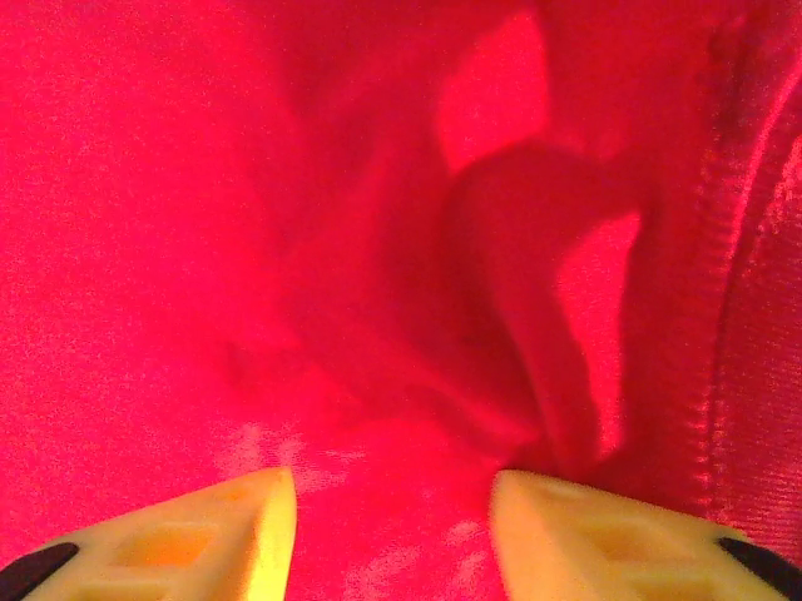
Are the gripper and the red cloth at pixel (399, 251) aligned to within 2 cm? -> No.
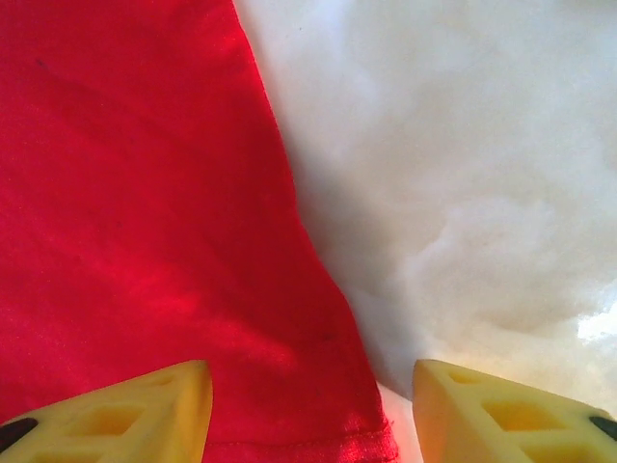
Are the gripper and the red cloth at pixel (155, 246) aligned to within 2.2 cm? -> No.
